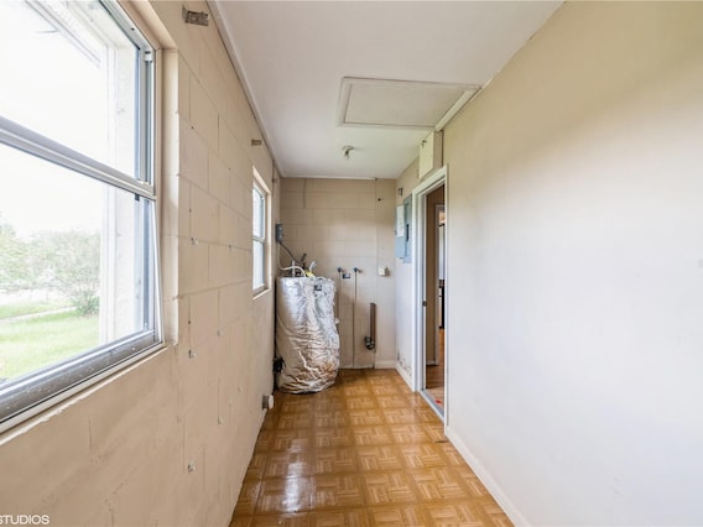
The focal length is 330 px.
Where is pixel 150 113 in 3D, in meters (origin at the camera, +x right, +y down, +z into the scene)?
(-0.60, -0.45, 0.96)

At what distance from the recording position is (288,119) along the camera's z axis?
2316 mm

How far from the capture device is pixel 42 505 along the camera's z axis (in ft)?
1.70

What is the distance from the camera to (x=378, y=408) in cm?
286

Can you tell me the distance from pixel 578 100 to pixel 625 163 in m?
0.34

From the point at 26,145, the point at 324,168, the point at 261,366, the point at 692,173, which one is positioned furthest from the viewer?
the point at 324,168

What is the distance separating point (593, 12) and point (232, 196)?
1.61 m

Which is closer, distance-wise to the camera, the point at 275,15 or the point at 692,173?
the point at 692,173

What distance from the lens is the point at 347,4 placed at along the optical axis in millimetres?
1262

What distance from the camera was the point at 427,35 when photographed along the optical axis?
4.72 ft

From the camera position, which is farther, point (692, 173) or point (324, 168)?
point (324, 168)

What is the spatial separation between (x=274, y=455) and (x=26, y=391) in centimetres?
191

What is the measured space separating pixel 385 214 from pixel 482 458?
8.97 ft

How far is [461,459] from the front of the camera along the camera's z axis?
83.7 inches

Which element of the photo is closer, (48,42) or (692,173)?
(48,42)

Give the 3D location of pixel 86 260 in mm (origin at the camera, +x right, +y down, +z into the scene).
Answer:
(-606, -7, 735)

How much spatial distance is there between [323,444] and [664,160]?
91.3 inches

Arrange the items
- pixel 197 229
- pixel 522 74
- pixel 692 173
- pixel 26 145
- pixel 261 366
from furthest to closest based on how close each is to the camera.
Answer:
1. pixel 261 366
2. pixel 522 74
3. pixel 197 229
4. pixel 692 173
5. pixel 26 145

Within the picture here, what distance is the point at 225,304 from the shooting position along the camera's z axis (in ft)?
5.04

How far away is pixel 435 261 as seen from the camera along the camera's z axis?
3.85 meters

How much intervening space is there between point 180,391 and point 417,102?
1953 mm

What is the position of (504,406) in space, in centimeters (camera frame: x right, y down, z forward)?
(79, 74, 169)

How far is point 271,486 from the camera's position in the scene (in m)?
1.84
